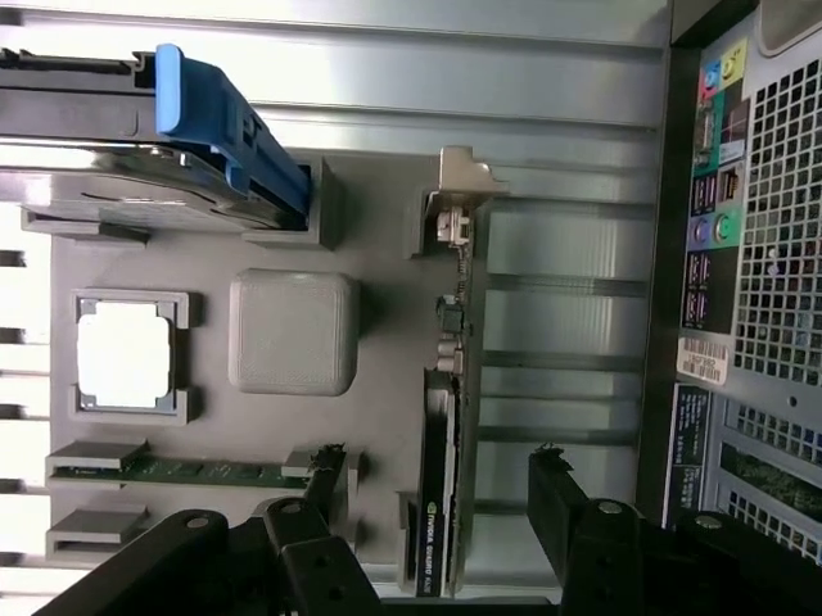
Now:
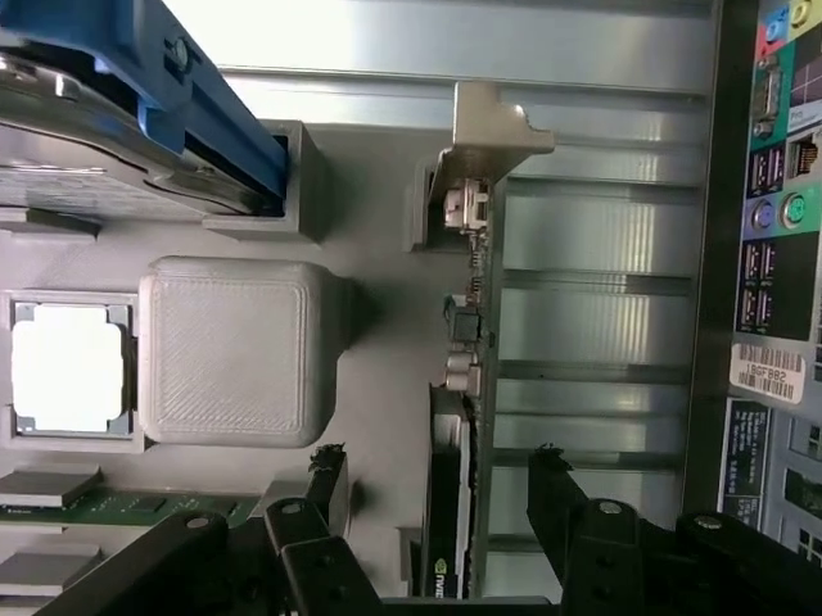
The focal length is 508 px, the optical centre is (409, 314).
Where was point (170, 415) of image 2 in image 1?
[250, 372]
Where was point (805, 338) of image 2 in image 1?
[729, 332]
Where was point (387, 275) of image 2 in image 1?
[390, 278]
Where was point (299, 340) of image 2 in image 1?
[335, 324]
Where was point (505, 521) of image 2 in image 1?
[488, 487]
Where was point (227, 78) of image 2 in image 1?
[256, 111]
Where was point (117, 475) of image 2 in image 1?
[161, 445]
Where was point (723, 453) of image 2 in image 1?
[672, 430]
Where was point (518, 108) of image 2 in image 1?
[484, 166]
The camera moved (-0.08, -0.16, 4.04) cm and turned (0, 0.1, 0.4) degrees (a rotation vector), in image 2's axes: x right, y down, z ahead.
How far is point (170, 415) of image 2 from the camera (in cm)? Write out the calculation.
In image 1: (250, 372)
Lens distortion: small
Corrected for the turn = (250, 372) rotated by (0, -0.1, -0.4) degrees = (249, 373)
Parallax in x = 249 − 170 = 79 px
Pixels from centre = 249 − 409 = -160 px
Depth = (focal length × move right − pixels from centre × move ahead) / parallax = (508 × (-0.08) − (-160) × 4.04) / 79 = (-40.64 − (-646.4)) / 79 = 605.76 / 79 = 7.7 cm
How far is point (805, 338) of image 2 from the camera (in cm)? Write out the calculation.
In image 1: (729, 332)
Lens distortion: small
Corrected for the turn = (729, 332) rotated by (0, -0.1, -0.4) degrees = (728, 330)
Parallax in x = 728 − 805 = -77 px
Pixels from centre = 728 − 409 = 319 px
Depth = (focal length × move right − pixels from centre × move ahead) / parallax = (508 × (-0.08) − 319 × 4.04) / (-77) = (-40.64 − 1288.76) / (-77) = -1329.4 / (-77) = 17.3 cm
